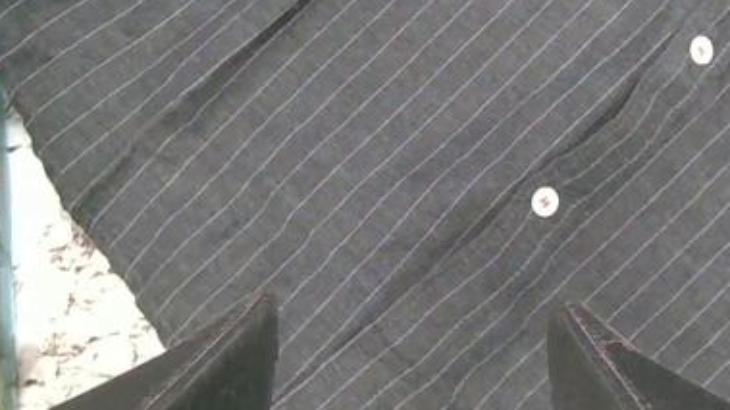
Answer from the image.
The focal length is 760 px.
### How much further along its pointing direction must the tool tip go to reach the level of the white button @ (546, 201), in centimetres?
12

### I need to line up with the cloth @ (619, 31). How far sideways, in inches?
3 to the right

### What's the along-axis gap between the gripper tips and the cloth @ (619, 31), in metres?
0.18

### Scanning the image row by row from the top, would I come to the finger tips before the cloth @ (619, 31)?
no

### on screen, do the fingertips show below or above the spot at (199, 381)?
above

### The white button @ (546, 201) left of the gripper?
no

